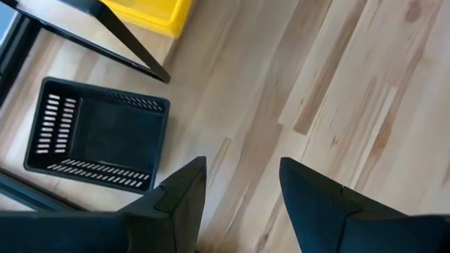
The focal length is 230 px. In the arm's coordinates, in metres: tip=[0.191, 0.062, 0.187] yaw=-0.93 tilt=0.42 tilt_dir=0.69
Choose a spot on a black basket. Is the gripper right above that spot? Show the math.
Black basket: pixel (98, 133)
Spot straight below the gripper: (238, 153)
Error right in the image ≈ -0.195 m
Error up in the image ≈ 0.028 m
Image right, in the arm's axes = (cos(yaw), sin(yaw)) = (cos(-0.93), sin(-0.93)) = (0.598, -0.802)
Image up, in the arm's axes = (-sin(yaw), cos(yaw)) = (0.802, 0.598)
Move = error right × image right + error up × image up = -0.195 × (0.598, -0.802) + 0.028 × (0.802, 0.598) = (-0.094, 0.173) m
Target = tip + move = (0.191, 0.062) + (-0.094, 0.173) = (0.097, 0.235) m
Length of the move = √((-0.094)² + 0.173²) = 0.197 m
Lined up (within 0.02 m)? 0.197 ≥ 0.02, so no
